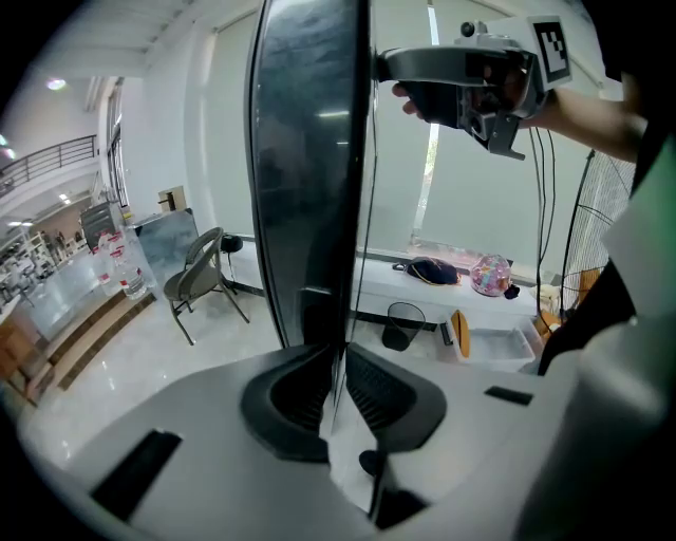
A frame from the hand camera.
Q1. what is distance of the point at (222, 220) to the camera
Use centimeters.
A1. approx. 123.9 centimeters

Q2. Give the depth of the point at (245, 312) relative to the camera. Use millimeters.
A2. approx. 1134 millimeters

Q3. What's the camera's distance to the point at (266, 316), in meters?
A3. approx. 1.122 meters

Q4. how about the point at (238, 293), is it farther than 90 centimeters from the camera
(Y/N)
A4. Y

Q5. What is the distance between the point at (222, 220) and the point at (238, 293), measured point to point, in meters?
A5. approx. 0.684 meters

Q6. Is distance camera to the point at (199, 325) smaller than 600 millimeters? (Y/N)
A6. N

